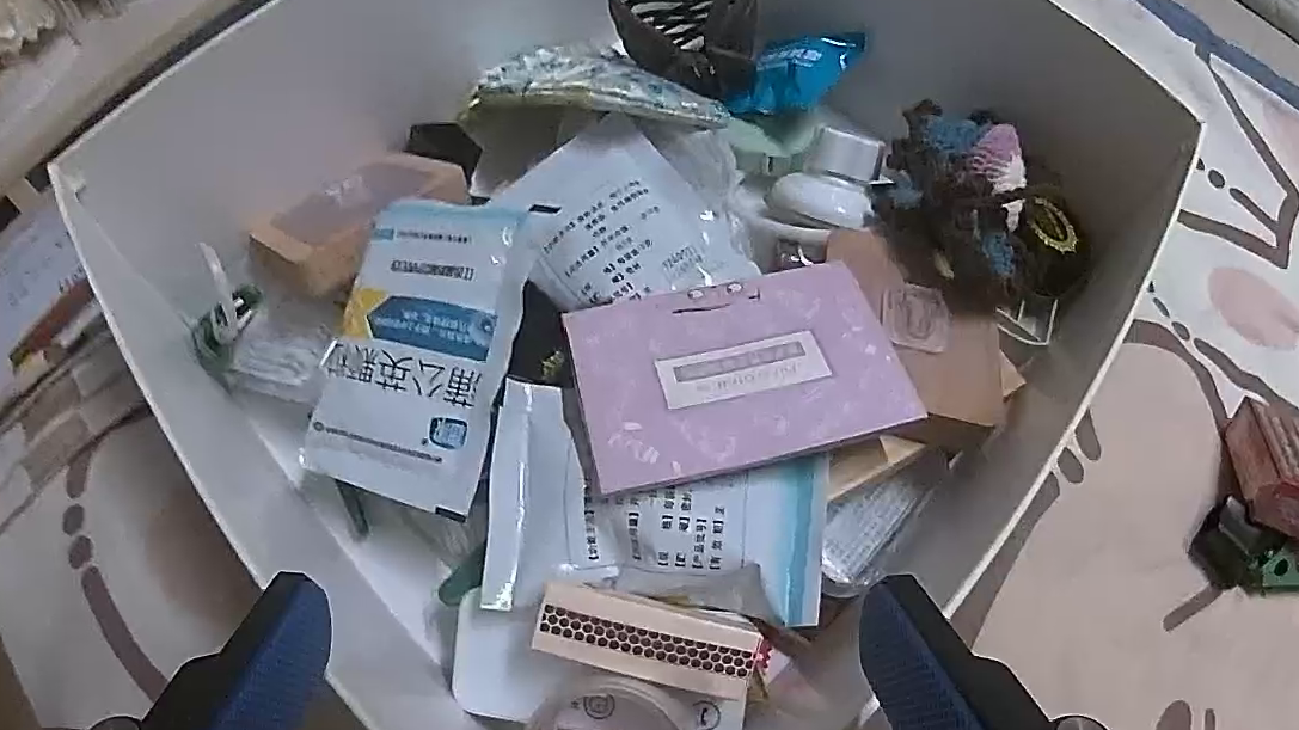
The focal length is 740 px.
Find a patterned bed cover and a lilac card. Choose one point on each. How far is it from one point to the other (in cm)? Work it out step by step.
Patterned bed cover: pixel (1189, 304), depth ≈ 26.8 cm
Lilac card: pixel (736, 375), depth ≈ 20.7 cm
Offset in the image plane ≈ 24.6 cm
Depth offset = 26.8 − 20.7 = 6.1 cm
Total distance = √(offset in the image plane² + depth offset²) = √(24.6² + 6.1²) = 25.3 cm
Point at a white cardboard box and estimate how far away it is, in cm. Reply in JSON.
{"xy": [209, 158], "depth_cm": 23.2}
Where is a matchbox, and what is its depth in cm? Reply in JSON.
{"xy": [653, 631], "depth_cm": 17.4}
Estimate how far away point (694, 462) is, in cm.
19.0
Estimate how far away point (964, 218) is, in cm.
20.8
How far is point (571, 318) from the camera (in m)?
0.23
